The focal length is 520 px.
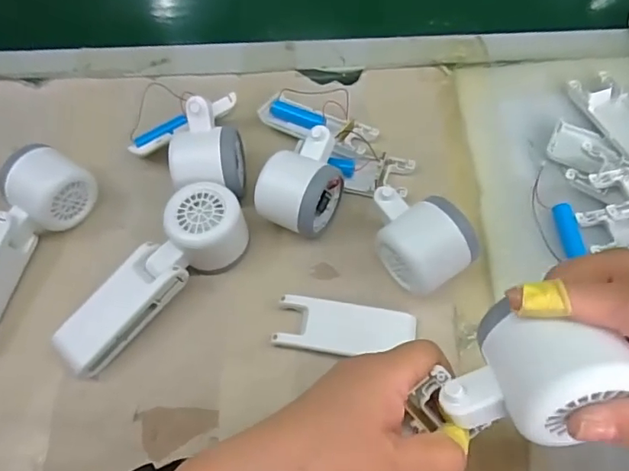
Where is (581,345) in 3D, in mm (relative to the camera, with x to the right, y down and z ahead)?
(111, 46, 217)

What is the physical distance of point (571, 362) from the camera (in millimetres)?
217

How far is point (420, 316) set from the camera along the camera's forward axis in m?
0.39

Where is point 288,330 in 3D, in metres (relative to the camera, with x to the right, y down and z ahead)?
(-0.019, 0.071, 0.392)

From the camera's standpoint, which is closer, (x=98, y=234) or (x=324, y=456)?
(x=324, y=456)

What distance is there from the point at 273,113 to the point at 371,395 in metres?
0.30

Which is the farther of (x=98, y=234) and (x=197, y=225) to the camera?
(x=98, y=234)

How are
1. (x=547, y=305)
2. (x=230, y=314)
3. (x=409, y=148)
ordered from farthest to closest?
(x=409, y=148) > (x=230, y=314) > (x=547, y=305)

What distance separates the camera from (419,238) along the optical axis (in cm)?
36.3

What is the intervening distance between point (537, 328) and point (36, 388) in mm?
345

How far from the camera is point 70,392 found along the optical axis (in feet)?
1.24

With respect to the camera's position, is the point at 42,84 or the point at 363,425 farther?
the point at 42,84

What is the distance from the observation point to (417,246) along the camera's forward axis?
0.36 m

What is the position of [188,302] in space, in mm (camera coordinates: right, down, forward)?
(-99, 53, 412)

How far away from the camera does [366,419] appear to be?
232mm

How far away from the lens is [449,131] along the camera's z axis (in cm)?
46.5

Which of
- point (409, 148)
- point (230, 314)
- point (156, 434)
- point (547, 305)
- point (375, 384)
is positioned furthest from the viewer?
point (409, 148)

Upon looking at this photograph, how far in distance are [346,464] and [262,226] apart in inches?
9.81

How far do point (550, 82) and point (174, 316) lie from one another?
38.0cm

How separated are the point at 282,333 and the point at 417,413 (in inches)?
5.79

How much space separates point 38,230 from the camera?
1.414 feet

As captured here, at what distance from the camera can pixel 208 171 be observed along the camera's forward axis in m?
0.41

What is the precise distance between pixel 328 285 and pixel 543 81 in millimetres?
268
